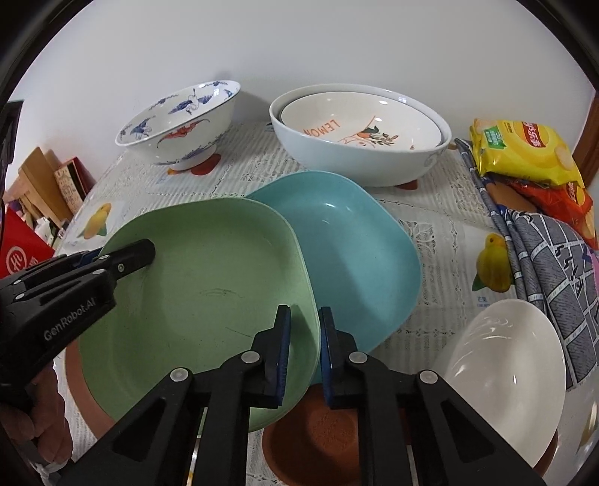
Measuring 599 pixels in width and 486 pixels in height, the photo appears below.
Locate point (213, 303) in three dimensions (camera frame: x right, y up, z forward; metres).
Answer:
(-0.059, -0.031, 0.139)

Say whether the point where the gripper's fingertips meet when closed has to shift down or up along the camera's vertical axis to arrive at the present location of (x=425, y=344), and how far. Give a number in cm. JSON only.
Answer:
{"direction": "down", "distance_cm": 2.8}

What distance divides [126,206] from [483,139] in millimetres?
475

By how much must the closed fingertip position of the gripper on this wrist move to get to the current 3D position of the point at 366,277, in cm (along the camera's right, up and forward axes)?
(4.4, 2.0, 3.2)

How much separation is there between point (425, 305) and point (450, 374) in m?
0.081

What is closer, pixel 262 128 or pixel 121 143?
pixel 121 143

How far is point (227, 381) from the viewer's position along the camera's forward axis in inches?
2.43

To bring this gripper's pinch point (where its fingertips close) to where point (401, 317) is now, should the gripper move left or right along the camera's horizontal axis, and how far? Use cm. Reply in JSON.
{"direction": "right", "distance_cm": 5.8}

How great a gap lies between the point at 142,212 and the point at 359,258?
24.8 cm

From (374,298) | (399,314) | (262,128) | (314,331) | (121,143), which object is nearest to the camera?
(314,331)

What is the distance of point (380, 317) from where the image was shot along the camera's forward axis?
0.466ft

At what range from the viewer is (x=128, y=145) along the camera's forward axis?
0.576 ft

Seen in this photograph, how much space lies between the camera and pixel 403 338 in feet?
0.476

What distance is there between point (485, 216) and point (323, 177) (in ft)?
0.640

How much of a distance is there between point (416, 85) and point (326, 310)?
13.58 inches

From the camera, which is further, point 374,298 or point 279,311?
point 374,298

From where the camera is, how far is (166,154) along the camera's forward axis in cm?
20.6

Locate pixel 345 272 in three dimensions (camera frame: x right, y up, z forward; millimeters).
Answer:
(30, -13, 166)

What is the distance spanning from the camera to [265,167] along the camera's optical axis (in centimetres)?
24.9

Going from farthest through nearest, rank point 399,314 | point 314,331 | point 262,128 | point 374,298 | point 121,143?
1. point 262,128
2. point 121,143
3. point 374,298
4. point 399,314
5. point 314,331

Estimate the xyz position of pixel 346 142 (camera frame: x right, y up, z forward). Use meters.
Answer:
(0.051, 0.136, 0.252)

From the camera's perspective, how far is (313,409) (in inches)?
4.38

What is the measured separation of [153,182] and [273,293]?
0.252 meters

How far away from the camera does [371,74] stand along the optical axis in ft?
0.807

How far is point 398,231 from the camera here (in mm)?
150

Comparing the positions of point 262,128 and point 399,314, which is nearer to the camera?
point 399,314

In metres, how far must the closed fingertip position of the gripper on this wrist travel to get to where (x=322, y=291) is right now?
0.036
